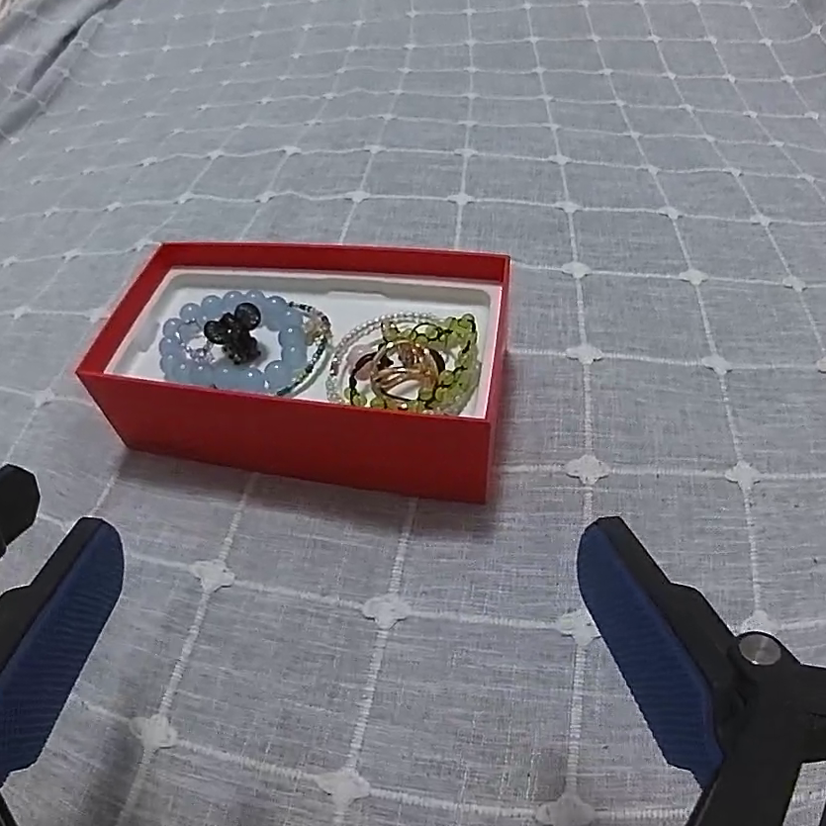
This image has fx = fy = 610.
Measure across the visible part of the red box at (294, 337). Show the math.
True size ≈ 11.2 cm
Edge pixels: (278, 476), (305, 243)
Size in the image = sqrt((305 - 278)^2 + (476 - 243)^2) = 235 px
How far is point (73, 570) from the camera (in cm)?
9.4
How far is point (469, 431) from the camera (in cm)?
21.1
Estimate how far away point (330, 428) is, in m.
0.230
